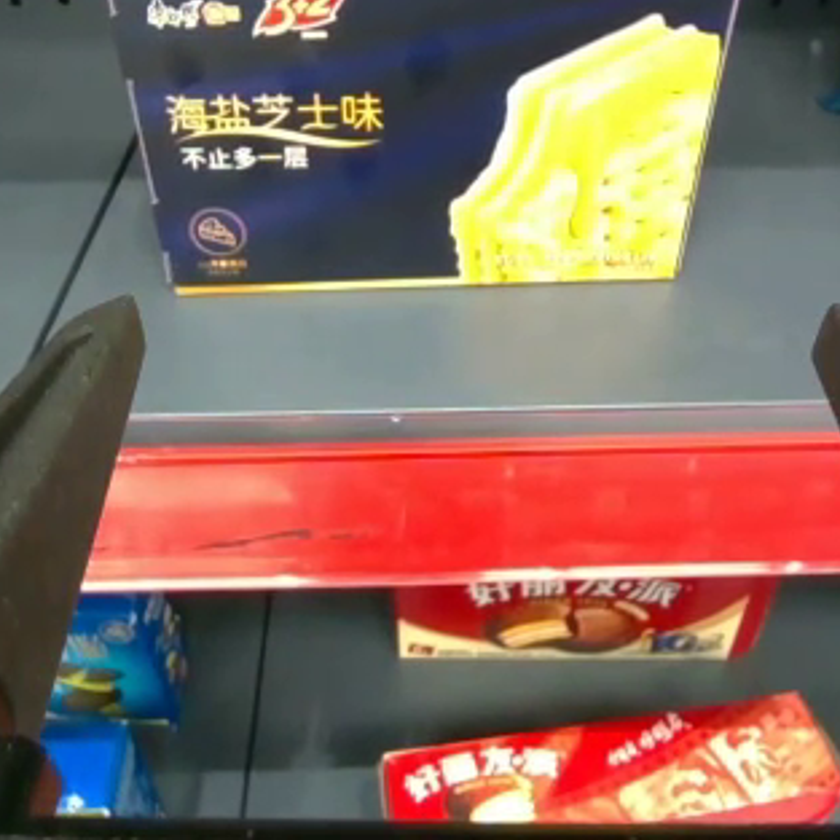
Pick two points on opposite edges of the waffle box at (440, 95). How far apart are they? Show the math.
Actual size: about 20.4 cm
Opposite edges: (133, 103), (718, 88)
Size in pixels = sqrt((718 - 133)^2 + (103 - 88)^2) = 585 px
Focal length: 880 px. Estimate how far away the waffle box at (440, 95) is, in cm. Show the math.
Depth = focal length * actual size / size in pixels = 880 * 20.4 / 585 = 30.7 cm
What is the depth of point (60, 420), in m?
0.097
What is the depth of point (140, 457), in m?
0.283
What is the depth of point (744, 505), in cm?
28.3
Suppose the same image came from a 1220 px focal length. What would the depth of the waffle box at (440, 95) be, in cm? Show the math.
Depth = focal length * actual size / size in pixels = 1220 * 20.4 / 585 = 42.5 cm
